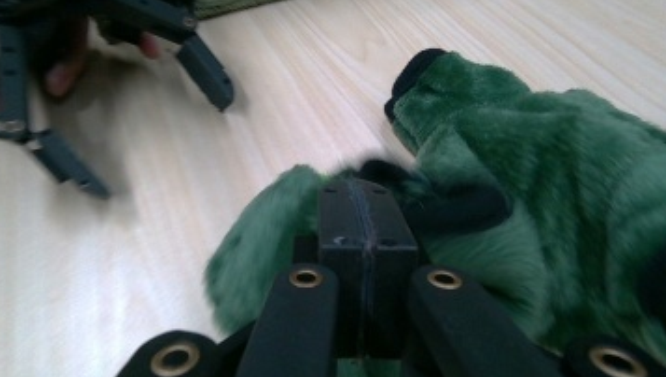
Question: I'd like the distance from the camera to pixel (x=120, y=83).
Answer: 10.0 inches

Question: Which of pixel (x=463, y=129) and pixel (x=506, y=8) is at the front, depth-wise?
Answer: Pixel (x=463, y=129)

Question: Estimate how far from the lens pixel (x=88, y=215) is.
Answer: 7.7 inches

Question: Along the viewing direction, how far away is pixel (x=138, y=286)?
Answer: 6.9 inches

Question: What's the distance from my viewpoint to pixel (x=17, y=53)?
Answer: 6.7 inches

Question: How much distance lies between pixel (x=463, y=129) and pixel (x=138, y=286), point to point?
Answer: 6.1 inches

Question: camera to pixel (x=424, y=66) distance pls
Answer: 7.6 inches

